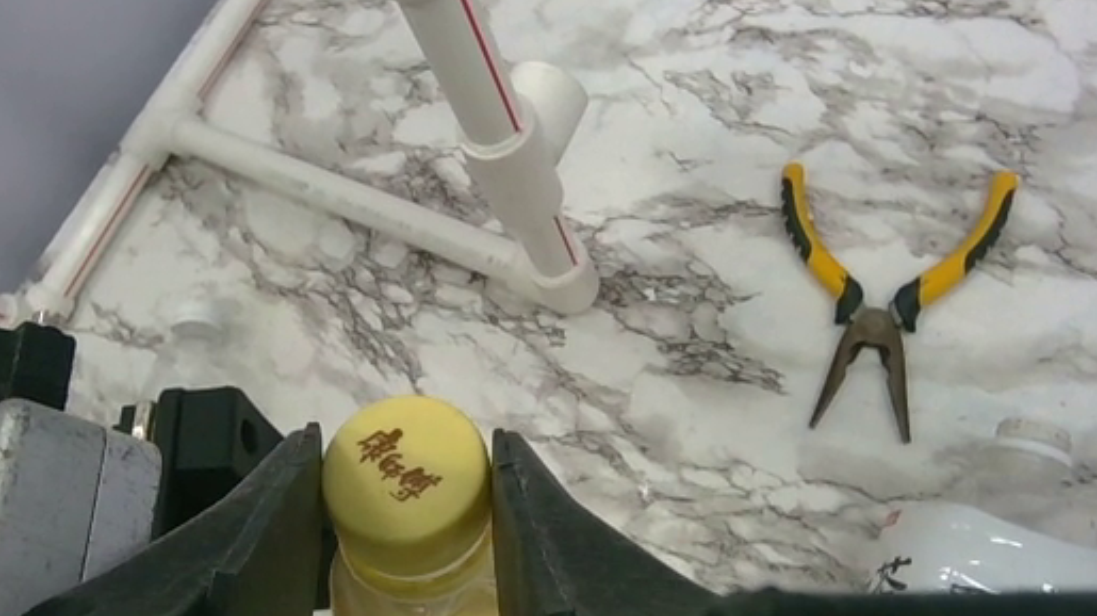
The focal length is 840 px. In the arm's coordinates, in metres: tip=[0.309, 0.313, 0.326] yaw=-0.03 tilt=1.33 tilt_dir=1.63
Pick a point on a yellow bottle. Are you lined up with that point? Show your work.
Yellow bottle: pixel (407, 467)
Going straight down, the gripper lands at: (412, 454)
Offset right in the picture: about 0.002 m
Offset up in the picture: about -0.006 m
Picture right, in the arm's axes = (cos(yaw), sin(yaw)) = (cos(-0.03), sin(-0.03)) = (1.000, -0.030)
Picture up, in the arm's axes = (-sin(yaw), cos(yaw)) = (0.030, 1.000)
Move = offset right * picture right + offset up * picture up = 0.002 * (1.000, -0.030) + (-0.006) * (0.030, 1.000) = (0.002, -0.006) m
New position = tip + move = (0.309, 0.313) + (0.002, -0.006) = (0.311, 0.307) m
Distance to move = sqrt(0.002^2 + (-0.006)^2) = 0.006 m
Lined up (within 0.02 m)? 0.006 < 0.02, so yes
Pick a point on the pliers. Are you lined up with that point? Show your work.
Pliers: pixel (872, 327)
Going straight down, the gripper lands at: (412, 454)
Offset right in the picture: about 0.127 m
Offset up in the picture: about 0.139 m
Picture right, in the arm's axes = (cos(yaw), sin(yaw)) = (cos(-0.03), sin(-0.03)) = (1.000, -0.030)
Picture up, in the arm's axes = (-sin(yaw), cos(yaw)) = (0.030, 1.000)
Move = offset right * picture right + offset up * picture up = 0.127 * (1.000, -0.030) + 0.139 * (0.030, 1.000) = (0.131, 0.135) m
New position = tip + move = (0.309, 0.313) + (0.131, 0.135) = (0.440, 0.448) m
Distance to move = sqrt(0.131^2 + 0.135^2) = 0.188 m
Lined up (within 0.02 m)? 0.188 >= 0.02, so no
